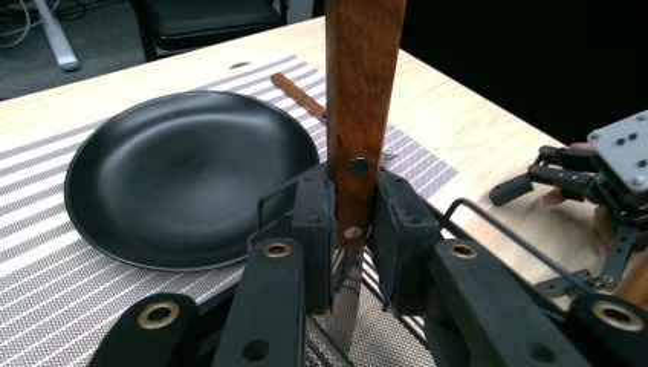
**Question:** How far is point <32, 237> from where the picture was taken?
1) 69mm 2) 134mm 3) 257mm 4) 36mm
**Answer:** 3

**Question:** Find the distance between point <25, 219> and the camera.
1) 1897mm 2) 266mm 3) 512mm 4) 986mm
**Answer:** 2

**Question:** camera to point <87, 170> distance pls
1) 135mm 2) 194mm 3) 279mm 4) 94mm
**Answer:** 3

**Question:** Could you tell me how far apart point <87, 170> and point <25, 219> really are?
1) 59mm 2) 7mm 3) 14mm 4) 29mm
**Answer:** 1

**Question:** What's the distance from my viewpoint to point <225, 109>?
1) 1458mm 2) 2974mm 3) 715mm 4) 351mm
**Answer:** 4

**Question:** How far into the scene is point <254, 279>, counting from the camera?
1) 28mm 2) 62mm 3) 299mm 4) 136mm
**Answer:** 2

